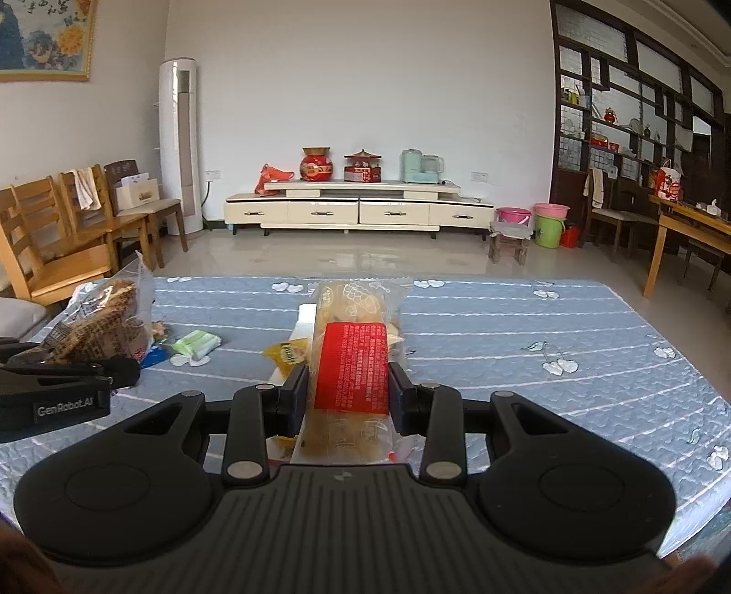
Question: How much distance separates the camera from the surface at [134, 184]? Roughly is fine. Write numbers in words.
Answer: One hundred eighty-eight centimetres

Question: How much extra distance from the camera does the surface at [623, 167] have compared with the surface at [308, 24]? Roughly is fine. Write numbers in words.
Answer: Thirty-one centimetres

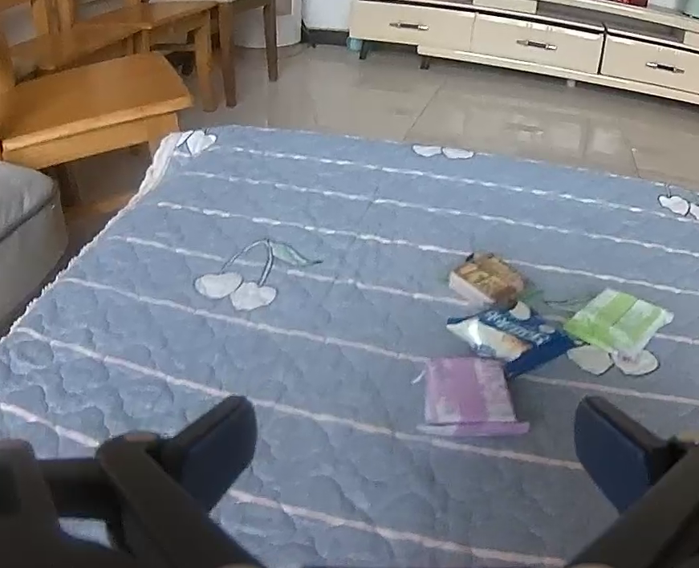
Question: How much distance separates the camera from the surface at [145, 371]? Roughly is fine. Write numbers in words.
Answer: Thirty-four centimetres

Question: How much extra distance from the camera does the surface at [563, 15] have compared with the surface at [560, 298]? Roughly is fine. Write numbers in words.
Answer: One hundred eighty-four centimetres

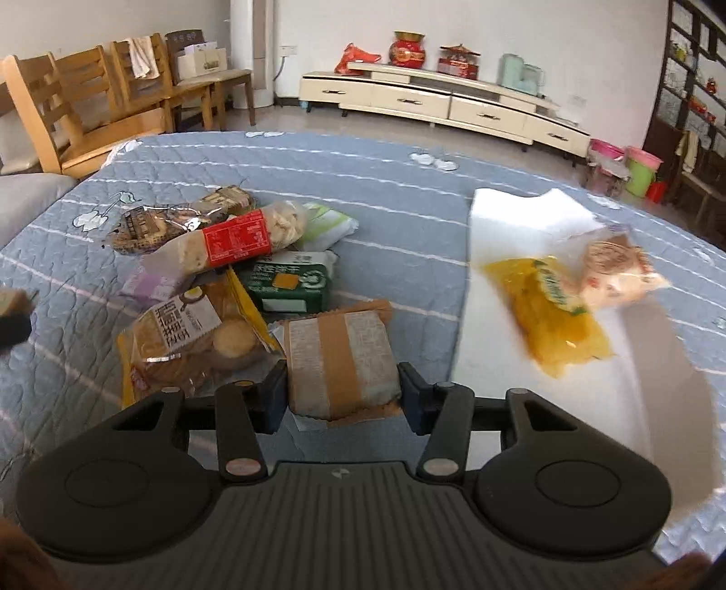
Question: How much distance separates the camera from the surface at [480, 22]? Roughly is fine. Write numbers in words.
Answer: One hundred fifty-seven centimetres

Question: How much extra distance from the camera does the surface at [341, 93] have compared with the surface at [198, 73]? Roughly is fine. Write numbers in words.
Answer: Forty-nine centimetres

